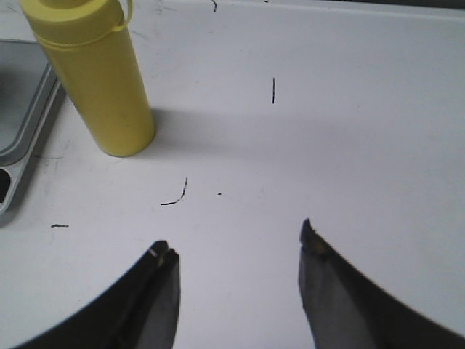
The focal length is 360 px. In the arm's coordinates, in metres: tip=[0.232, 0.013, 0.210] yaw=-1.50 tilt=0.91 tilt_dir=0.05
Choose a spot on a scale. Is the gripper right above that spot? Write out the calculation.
Scale: pixel (30, 85)
Spot straight below the gripper: (235, 338)
Error right in the image ~ -0.201 m
Error up in the image ~ 0.226 m
Image right, in the arm's axes = (cos(yaw), sin(yaw)) = (cos(-1.50), sin(-1.50)) = (0.071, -0.997)
Image up, in the arm's axes = (-sin(yaw), cos(yaw)) = (0.997, 0.071)
Move = error right * image right + error up * image up = -0.201 * (0.071, -0.997) + 0.226 * (0.997, 0.071) = (0.211, 0.216) m
New position = tip + move = (0.232, 0.013) + (0.211, 0.216) = (0.443, 0.229) m
Length of the move = sqrt(0.211**2 + 0.216**2) = 0.302 m
Lined up (within 0.02 m)? 0.302 >= 0.02, so no
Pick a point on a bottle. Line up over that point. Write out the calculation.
Bottle: pixel (81, 34)
Spot straight below the gripper: (235, 338)
Error right in the image ~ -0.099 m
Error up in the image ~ 0.164 m
Image right, in the arm's axes = (cos(yaw), sin(yaw)) = (cos(-1.50), sin(-1.50)) = (0.071, -0.997)
Image up, in the arm's axes = (-sin(yaw), cos(yaw)) = (0.997, 0.071)
Move = error right * image right + error up * image up = -0.099 * (0.071, -0.997) + 0.164 * (0.997, 0.071) = (0.156, 0.110) m
New position = tip + move = (0.232, 0.013) + (0.156, 0.110) = (0.388, 0.123) m
Length of the move = sqrt(0.156**2 + 0.110**2) = 0.191 m
Lined up before moving (within 0.02 m)? 0.191 >= 0.02, so no
